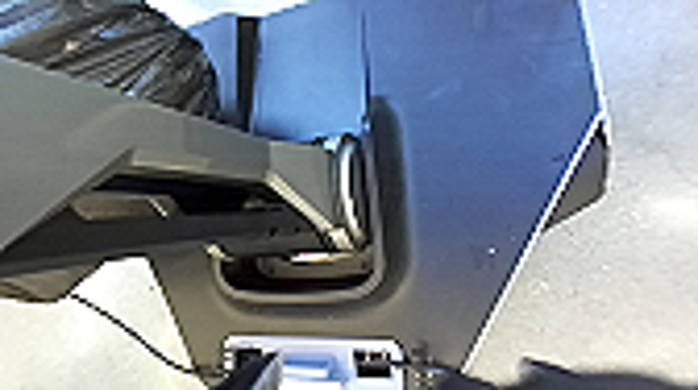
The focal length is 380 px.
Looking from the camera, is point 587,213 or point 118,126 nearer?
point 118,126

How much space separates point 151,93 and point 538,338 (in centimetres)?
68.0

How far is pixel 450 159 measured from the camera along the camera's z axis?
39.2cm

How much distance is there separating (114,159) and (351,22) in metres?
0.393

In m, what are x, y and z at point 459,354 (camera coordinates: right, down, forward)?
(0.110, 0.159, 0.374)

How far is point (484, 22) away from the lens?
399 millimetres

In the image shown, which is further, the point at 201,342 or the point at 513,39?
the point at 201,342

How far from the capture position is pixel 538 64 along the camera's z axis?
377 millimetres

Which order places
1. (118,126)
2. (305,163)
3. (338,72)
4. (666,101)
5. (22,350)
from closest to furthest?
(118,126), (305,163), (338,72), (666,101), (22,350)

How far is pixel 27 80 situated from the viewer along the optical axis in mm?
142

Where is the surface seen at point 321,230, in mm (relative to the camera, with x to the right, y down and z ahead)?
(-24, 32, 341)

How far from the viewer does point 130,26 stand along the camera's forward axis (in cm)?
33.8

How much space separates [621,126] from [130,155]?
696 mm

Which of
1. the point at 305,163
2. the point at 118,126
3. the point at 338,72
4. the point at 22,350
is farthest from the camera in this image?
the point at 22,350

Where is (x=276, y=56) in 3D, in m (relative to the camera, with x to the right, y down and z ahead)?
(-0.103, -0.200, 0.538)

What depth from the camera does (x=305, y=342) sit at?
0.425 meters

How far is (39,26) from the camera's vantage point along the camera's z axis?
0.306 meters

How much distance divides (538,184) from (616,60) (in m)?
0.404

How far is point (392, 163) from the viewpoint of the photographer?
1.341 feet

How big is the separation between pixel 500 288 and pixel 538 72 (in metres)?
0.218

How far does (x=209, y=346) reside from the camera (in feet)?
1.635

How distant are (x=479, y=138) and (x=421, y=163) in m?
0.064

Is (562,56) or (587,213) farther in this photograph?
(587,213)
